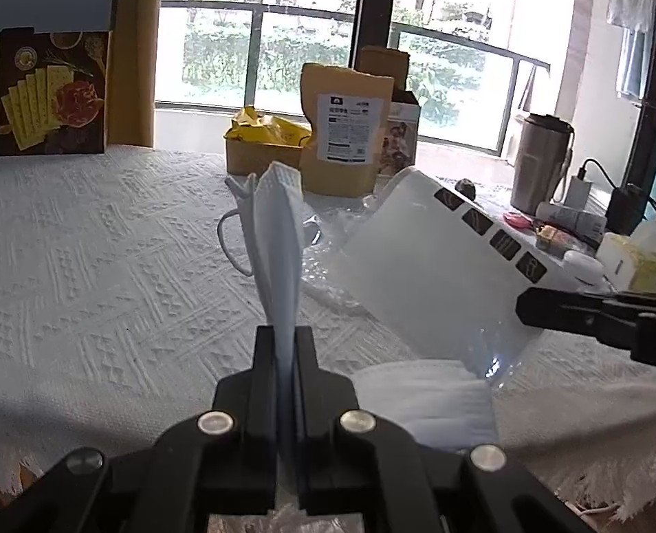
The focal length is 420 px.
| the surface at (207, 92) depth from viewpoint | 2.20 m |
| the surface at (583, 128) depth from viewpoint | 1.92 m |
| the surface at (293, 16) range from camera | 1.98 m |
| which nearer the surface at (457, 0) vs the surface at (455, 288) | the surface at (455, 288) |
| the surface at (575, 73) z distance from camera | 1.86 m |
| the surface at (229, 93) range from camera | 2.21 m |
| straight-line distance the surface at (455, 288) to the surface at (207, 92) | 2.34 m |
